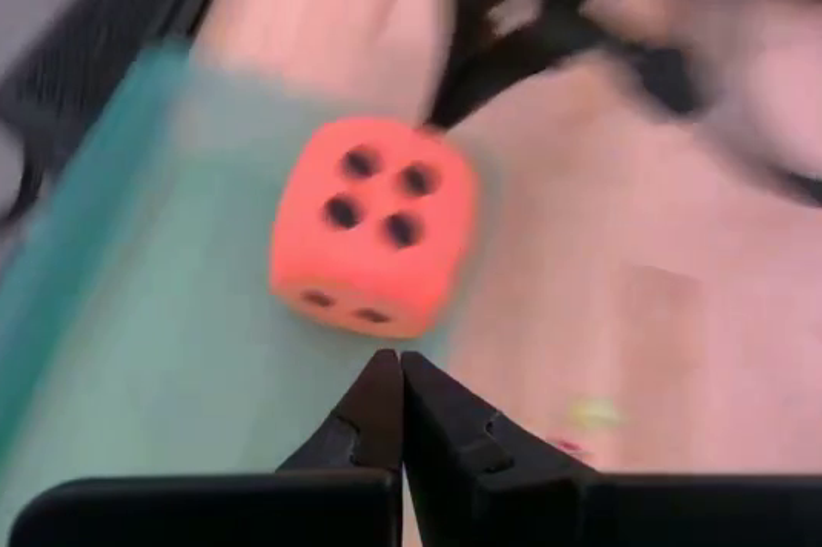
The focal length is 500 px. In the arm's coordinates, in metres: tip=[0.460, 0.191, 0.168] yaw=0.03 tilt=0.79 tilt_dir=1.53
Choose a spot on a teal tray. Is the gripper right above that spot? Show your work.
Teal tray: at (135, 367)
Spot straight below the gripper: (354, 451)
Error right in the image ≈ -0.112 m
Error up in the image ≈ 0.039 m
Image right, in the arm's axes = (cos(yaw), sin(yaw)) = (cos(0.03), sin(0.03)) = (1.000, 0.030)
Image up, in the arm's axes = (-sin(yaw), cos(yaw)) = (-0.030, 1.000)
Move = error right × image right + error up × image up = -0.112 × (1.000, 0.030) + 0.039 × (-0.030, 1.000) = (-0.113, 0.036) m
New position = tip + move = (0.460, 0.191) + (-0.113, 0.036) = (0.347, 0.227) m
Distance to move = √((-0.113)² + 0.036²) = 0.119 m
Lined up (within 0.02 m)? 0.119 ≥ 0.02, so no
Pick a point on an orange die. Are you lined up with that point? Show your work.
Orange die: at (374, 223)
Spot straight below the gripper: (354, 451)
Error right in the image ≈ 0.002 m
Error up in the image ≈ 0.077 m
Image right, in the arm's axes = (cos(yaw), sin(yaw)) = (cos(0.03), sin(0.03)) = (1.000, 0.030)
Image up, in the arm's axes = (-sin(yaw), cos(yaw)) = (-0.030, 1.000)
Move = error right × image right + error up × image up = 0.002 × (1.000, 0.030) + 0.077 × (-0.030, 1.000) = (0.000, 0.077) m
New position = tip + move = (0.460, 0.191) + (0.000, 0.077) = (0.460, 0.268) m
Distance to move = √(0.000² + 0.077²) = 0.077 m
Lined up (within 0.02 m)? 0.077 ≥ 0.02, so no
